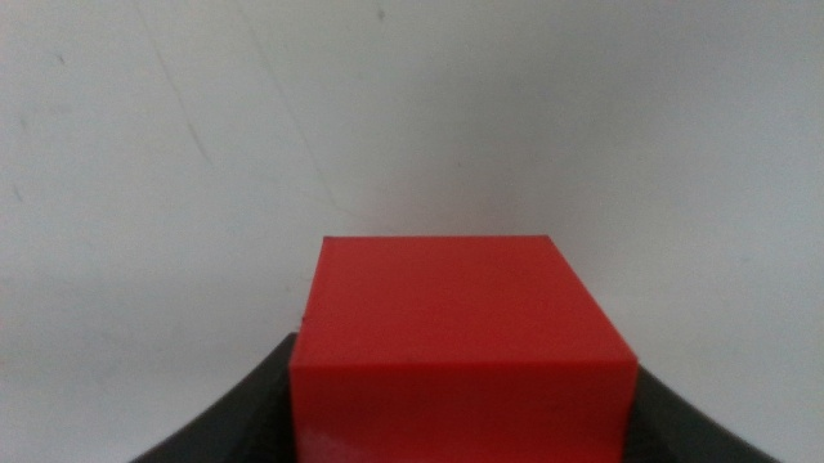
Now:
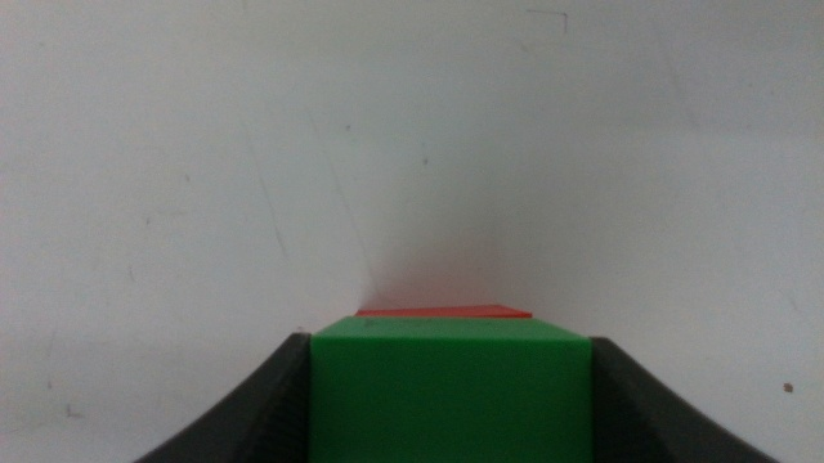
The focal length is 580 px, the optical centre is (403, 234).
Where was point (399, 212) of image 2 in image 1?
[360, 86]
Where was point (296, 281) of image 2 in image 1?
[235, 182]
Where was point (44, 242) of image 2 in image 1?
out of view
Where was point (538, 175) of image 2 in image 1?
[544, 23]
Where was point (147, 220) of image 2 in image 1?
[33, 114]
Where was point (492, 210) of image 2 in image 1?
[482, 76]
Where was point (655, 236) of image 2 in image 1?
[695, 99]
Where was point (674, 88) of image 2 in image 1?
out of view
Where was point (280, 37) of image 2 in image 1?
out of view
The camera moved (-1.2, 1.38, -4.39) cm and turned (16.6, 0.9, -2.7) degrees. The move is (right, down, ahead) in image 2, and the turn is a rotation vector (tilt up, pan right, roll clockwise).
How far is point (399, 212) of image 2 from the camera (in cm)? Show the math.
Same point in image 1: (360, 86)
Lens distortion: small
With the camera's turn undone = (360, 86) rotated by (-16.6, -0.9, 2.7) degrees = (355, 255)
Shift in x = 355 - 399 = -44 px
Pixels from centre = 355 - 403 = -48 px
Depth = (focal length * move right - pixels from centre * move ahead) / shift = (580 * (-1.2) - (-48) * (-4.39)) / (-44) = (-696 - 210.72) / (-44) = -906.72 / (-44) = 20.6 cm
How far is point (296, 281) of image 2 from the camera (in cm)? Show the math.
Same point in image 1: (235, 182)
Lens distortion: small
With the camera's turn undone = (235, 182) rotated by (-16.6, -0.9, 2.7) degrees = (221, 344)
Shift in x = 221 - 296 = -75 px
Pixels from centre = 221 - 403 = -182 px
Depth = (focal length * move right - pixels from centre * move ahead) / shift = (580 * (-1.2) - (-182) * (-4.39)) / (-75) = (-696 - 798.98) / (-75) = -1494.98 / (-75) = 19.9 cm
